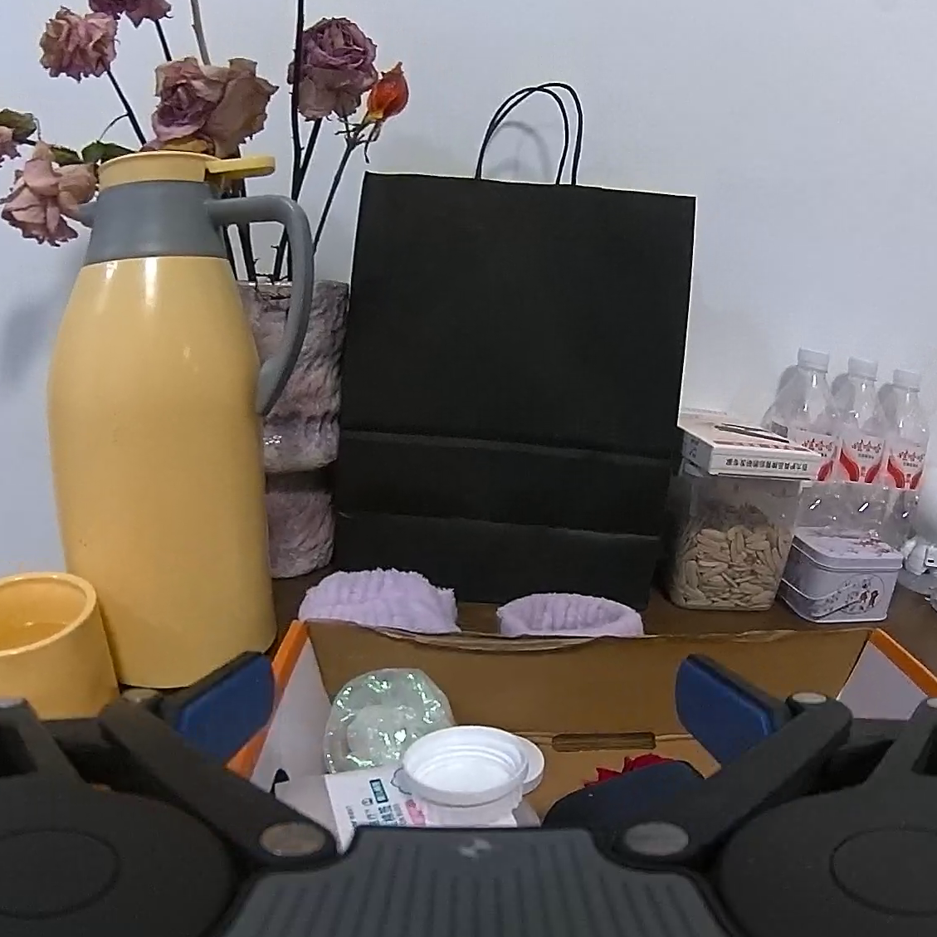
Q: The white open-necked bottle or the yellow thermos jug, farther from camera?
A: the yellow thermos jug
Q: What distance is the tin from the camera at?
A: 0.451 m
Q: Next: the seed jar or the yellow mug, which is closer to the camera?
A: the yellow mug
Q: Please work out how wide the black paper bag is.
A: 0.249 m
Q: Looking at this photo, what's the depth of the black paper bag?
A: 0.440 m
